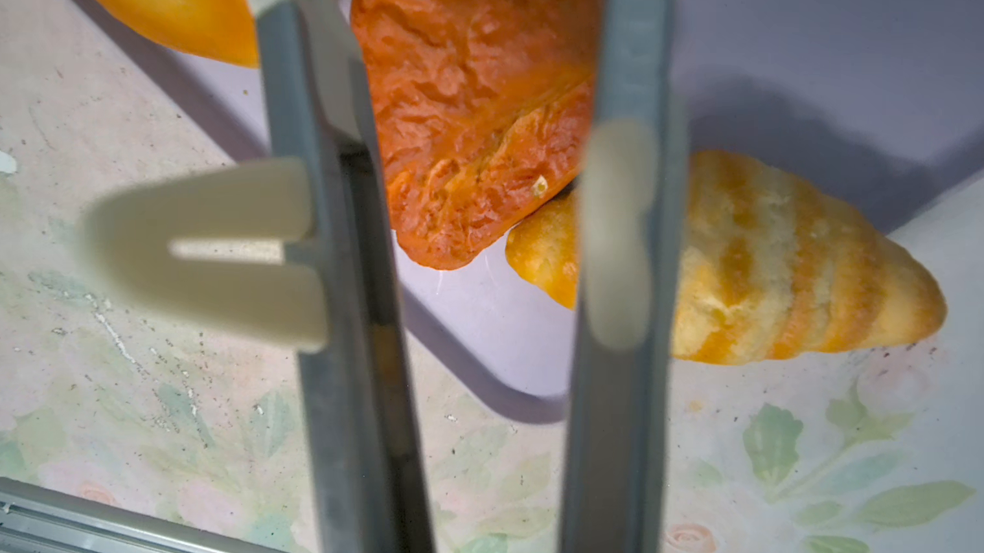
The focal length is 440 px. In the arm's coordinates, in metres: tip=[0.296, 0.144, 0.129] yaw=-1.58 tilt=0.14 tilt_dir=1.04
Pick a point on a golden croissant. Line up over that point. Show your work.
Golden croissant: at (793, 278)
Spot straight below the gripper: (503, 271)
Offset right in the picture ≈ 0.089 m
Offset up in the picture ≈ 0.026 m
Picture right, in the arm's axes = (cos(yaw), sin(yaw)) = (cos(-1.58), sin(-1.58)) = (-0.009, -1.000)
Picture up, in the arm's axes = (-sin(yaw), cos(yaw)) = (1.000, -0.009)
Move = offset right × picture right + offset up × picture up = 0.089 × (-0.009, -1.000) + 0.026 × (1.000, -0.009) = (0.025, -0.089) m
Target = tip + move = (0.296, 0.144) + (0.025, -0.089) = (0.321, 0.055) m
Length of the move = √(0.025² + (-0.089)²) = 0.092 m
Already lined up (within 0.02 m)? 0.092 ≥ 0.02, so no
